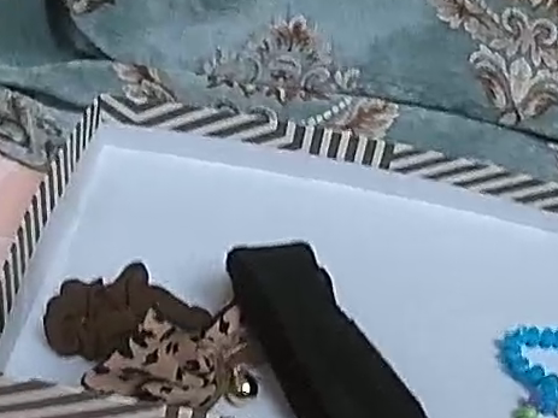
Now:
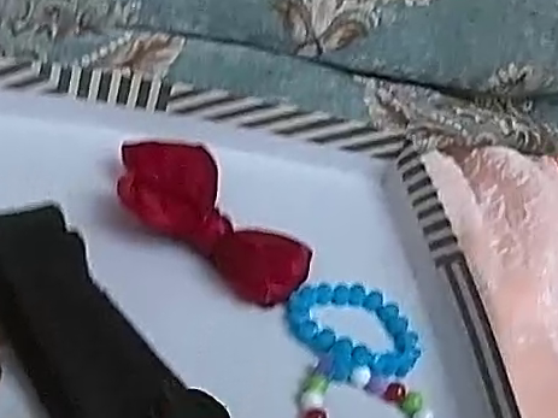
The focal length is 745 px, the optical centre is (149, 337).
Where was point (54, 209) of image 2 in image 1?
[305, 246]
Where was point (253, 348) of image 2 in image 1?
[473, 380]
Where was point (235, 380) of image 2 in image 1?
[458, 407]
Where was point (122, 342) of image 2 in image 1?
[368, 364]
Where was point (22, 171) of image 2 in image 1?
[263, 217]
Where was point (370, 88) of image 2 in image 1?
out of view
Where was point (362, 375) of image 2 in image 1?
out of view
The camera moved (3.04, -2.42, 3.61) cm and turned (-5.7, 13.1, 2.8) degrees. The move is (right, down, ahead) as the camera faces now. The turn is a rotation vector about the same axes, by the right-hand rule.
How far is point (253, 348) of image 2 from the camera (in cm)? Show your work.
Match in image 1: (473, 380)
Lens distortion: too large to triangulate
Depth by eye ≈ 32.7 cm
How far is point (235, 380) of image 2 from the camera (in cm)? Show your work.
Match in image 1: (458, 407)
Lens distortion: too large to triangulate
Depth by eye ≈ 31.3 cm
